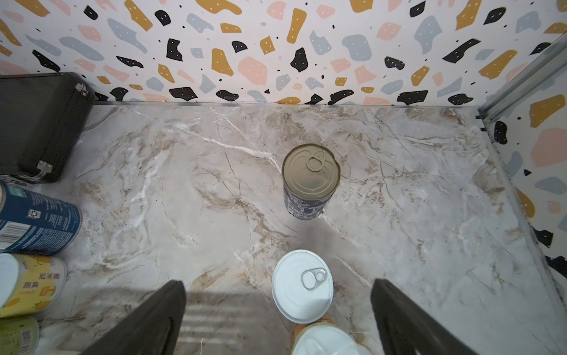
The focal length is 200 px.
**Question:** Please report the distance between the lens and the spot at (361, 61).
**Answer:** 36.5 cm.

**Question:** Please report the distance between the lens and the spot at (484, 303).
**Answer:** 28.0 cm.

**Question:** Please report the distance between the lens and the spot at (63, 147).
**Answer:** 38.0 cm.

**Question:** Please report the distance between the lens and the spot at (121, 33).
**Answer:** 34.1 cm.

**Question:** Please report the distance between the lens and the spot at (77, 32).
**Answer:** 34.2 cm.

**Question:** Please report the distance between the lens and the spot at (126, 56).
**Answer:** 37.8 cm.

